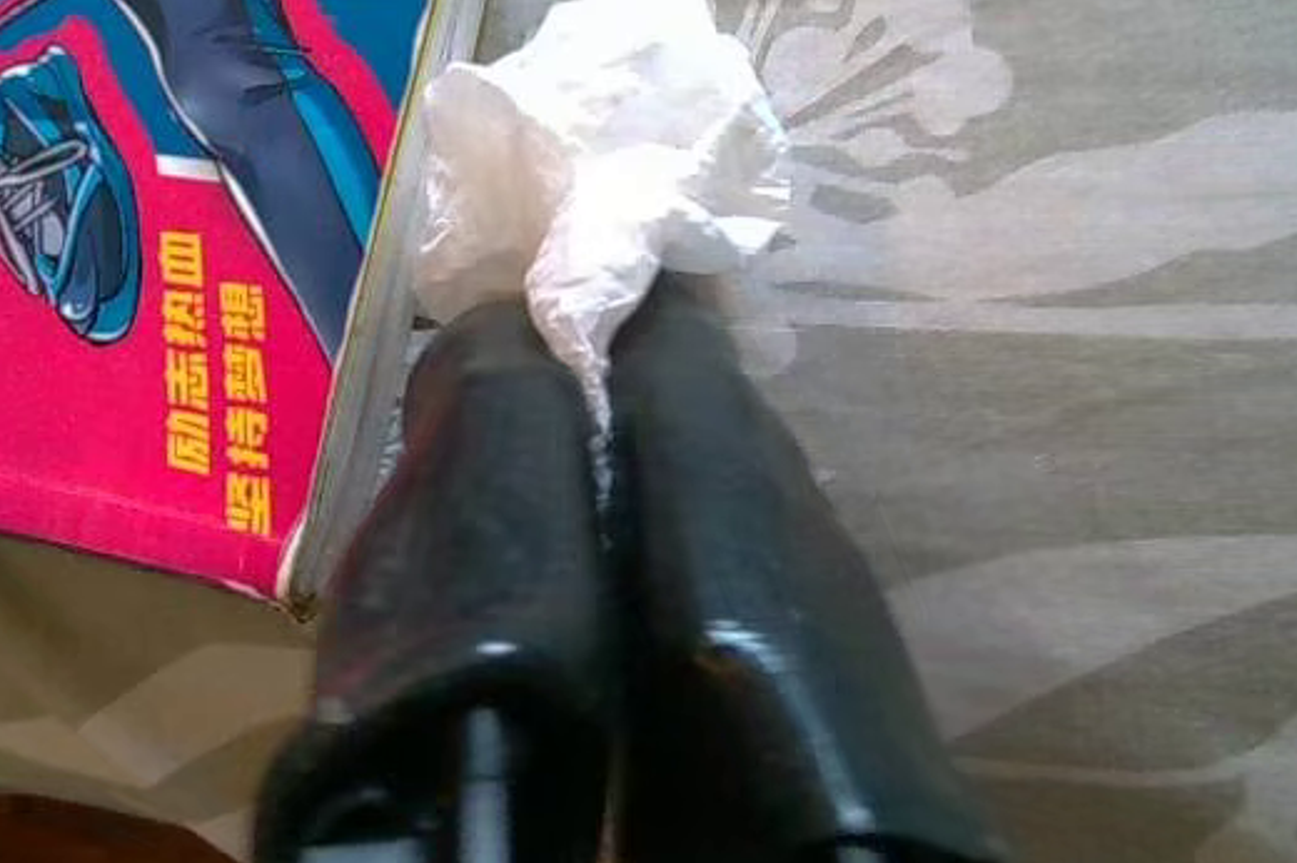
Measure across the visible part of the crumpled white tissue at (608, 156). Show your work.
Real size ≈ 4.1 cm
Endpoints: (465, 311), (724, 33)
Size in the image = √((724 - 465)² + (311 - 33)²) = 380 px
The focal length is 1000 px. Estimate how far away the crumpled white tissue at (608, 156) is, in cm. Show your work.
Distance from the camera = focal length × real size / size in the image = 1000 × 4.1 / 380 = 10.8 cm
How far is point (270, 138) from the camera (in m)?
0.112
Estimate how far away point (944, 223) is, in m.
0.101
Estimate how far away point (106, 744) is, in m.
0.143
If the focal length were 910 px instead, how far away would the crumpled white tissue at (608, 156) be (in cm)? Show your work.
Distance from the camera = focal length × real size / size in the image = 910 × 4.1 / 380 = 9.8 cm
